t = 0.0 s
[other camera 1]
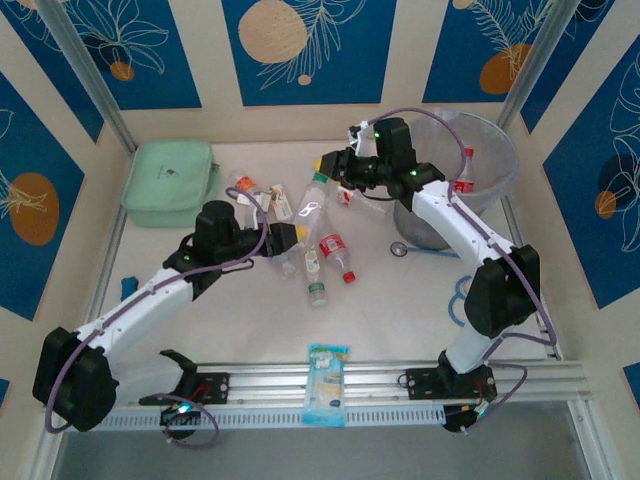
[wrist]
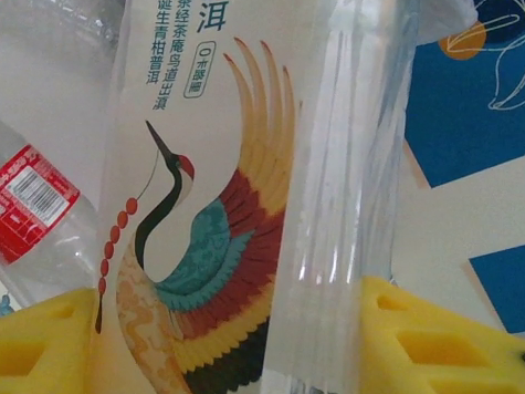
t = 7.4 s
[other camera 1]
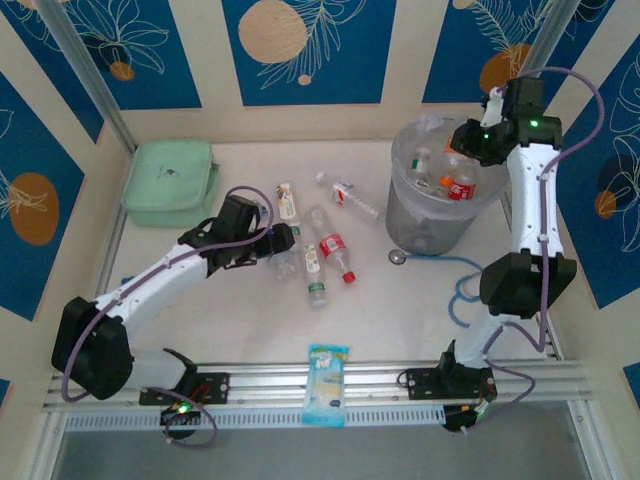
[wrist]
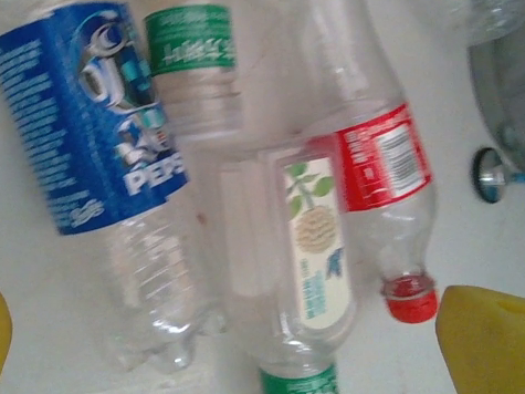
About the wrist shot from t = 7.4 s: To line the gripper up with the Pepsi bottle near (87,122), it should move 4.6 centimetres to the left and 1.5 centimetres up.
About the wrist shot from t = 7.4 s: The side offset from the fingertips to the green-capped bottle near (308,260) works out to 4.0 centimetres to the right.
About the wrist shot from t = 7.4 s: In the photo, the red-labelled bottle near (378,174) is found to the right of the gripper.
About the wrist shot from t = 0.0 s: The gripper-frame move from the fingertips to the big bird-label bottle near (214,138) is 0.2 centimetres to the left, 4.1 centimetres up and 0.1 centimetres back.
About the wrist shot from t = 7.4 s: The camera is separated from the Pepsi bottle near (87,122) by 15.1 centimetres.
